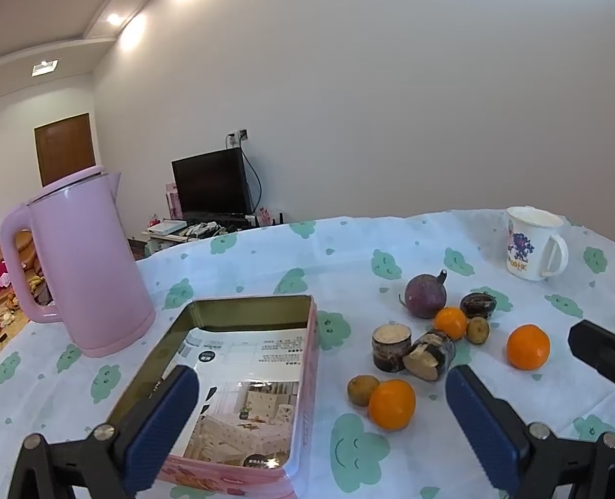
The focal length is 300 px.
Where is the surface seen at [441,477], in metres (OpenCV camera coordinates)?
(0.089, 0.150, 0.142)

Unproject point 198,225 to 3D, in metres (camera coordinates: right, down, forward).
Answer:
(-0.777, -0.187, 2.045)

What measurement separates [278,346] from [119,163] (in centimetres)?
365.0

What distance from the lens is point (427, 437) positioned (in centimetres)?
17.6

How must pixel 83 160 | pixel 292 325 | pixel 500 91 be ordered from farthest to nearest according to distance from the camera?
1. pixel 83 160
2. pixel 500 91
3. pixel 292 325

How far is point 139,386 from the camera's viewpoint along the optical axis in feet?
0.691

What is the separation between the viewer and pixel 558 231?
31.9 centimetres

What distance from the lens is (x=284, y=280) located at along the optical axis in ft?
1.419

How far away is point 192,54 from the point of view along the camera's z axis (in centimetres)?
181.8

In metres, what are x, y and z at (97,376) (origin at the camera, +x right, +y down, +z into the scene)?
(-0.253, 0.140, 0.266)

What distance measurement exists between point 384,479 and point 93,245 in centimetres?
37.3

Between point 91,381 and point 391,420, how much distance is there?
327 mm

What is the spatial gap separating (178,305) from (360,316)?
0.858 ft

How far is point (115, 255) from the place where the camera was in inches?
12.59

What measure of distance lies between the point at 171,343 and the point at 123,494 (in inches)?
10.36

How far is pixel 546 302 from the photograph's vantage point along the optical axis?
0.304 metres

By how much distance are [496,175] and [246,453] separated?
4.489ft

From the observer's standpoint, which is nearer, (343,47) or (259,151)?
(343,47)

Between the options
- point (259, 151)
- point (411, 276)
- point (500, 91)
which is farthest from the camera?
point (259, 151)

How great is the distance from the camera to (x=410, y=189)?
1.365 meters

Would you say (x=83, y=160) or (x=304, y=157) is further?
(x=83, y=160)

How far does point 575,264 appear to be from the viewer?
35.1cm

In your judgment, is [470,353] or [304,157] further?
[304,157]
